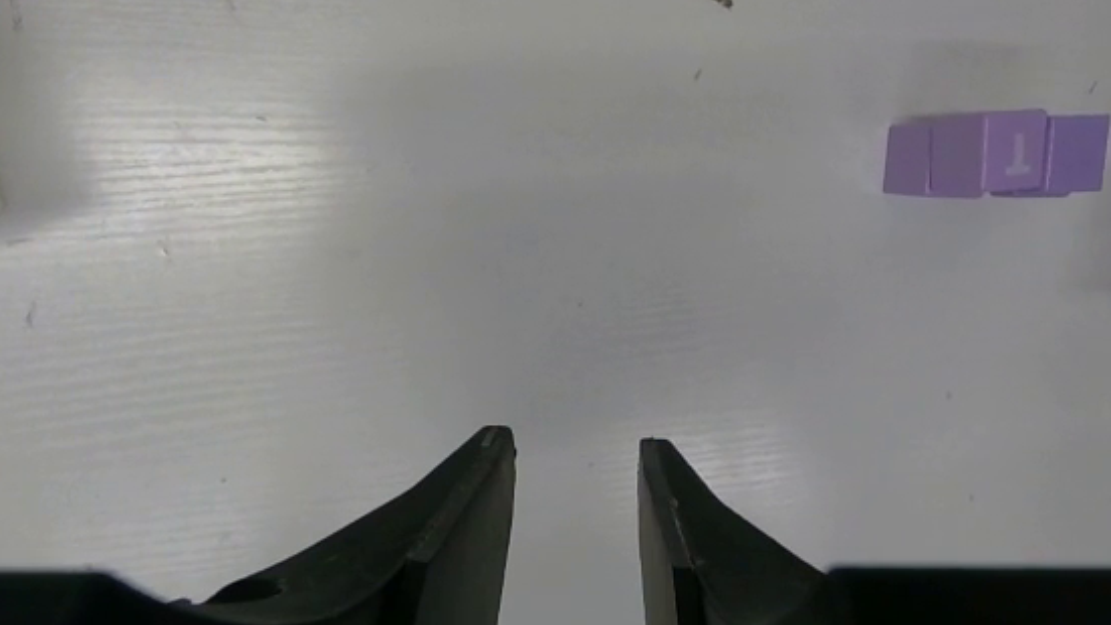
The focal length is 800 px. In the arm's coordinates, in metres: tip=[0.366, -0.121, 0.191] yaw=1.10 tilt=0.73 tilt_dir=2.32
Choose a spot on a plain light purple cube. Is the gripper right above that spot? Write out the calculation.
Plain light purple cube: at (991, 150)
Spot straight below the gripper: (458, 314)
Gap right in the picture ≈ 0.194 m
Gap up in the picture ≈ 0.065 m
Picture right, in the arm's axes = (cos(yaw), sin(yaw)) = (cos(1.10), sin(1.10)) = (0.454, 0.891)
Picture up, in the arm's axes = (-sin(yaw), cos(yaw)) = (-0.891, 0.454)
Move = gap right × picture right + gap up × picture up = 0.194 × (0.454, 0.891) + 0.065 × (-0.891, 0.454) = (0.030, 0.202) m
Target = tip + move = (0.366, -0.121) + (0.030, 0.202) = (0.396, 0.081) m
Distance to move = √(0.030² + 0.202²) = 0.204 m
Lined up (within 0.02 m)? 0.204 ≥ 0.02, so no
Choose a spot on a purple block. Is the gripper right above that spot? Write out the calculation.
Purple block: at (910, 140)
Spot straight below the gripper: (458, 314)
Gap right in the picture ≈ 0.190 m
Gap up in the picture ≈ 0.071 m
Picture right, in the arm's axes = (cos(yaw), sin(yaw)) = (cos(1.10), sin(1.10)) = (0.454, 0.891)
Picture up, in the arm's axes = (-sin(yaw), cos(yaw)) = (-0.891, 0.454)
Move = gap right × picture right + gap up × picture up = 0.190 × (0.454, 0.891) + 0.071 × (-0.891, 0.454) = (0.023, 0.202) m
Target = tip + move = (0.366, -0.121) + (0.023, 0.202) = (0.389, 0.081) m
Distance to move = √(0.023² + 0.202²) = 0.203 m
Lined up (within 0.02 m)? 0.203 ≥ 0.02, so no
